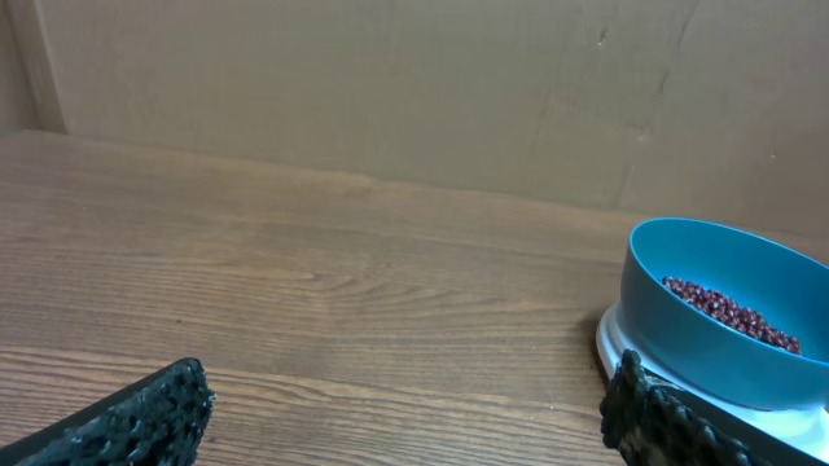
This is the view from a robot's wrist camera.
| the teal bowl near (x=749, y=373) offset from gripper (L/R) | 7.8 inches to the right |
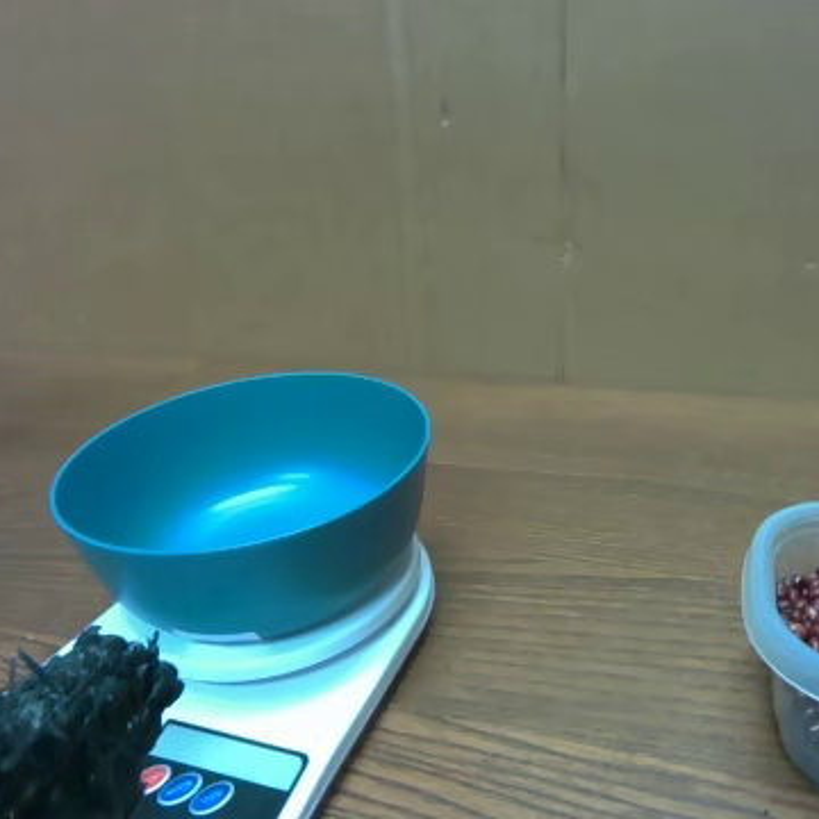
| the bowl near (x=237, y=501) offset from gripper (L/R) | 6.2 inches to the left |
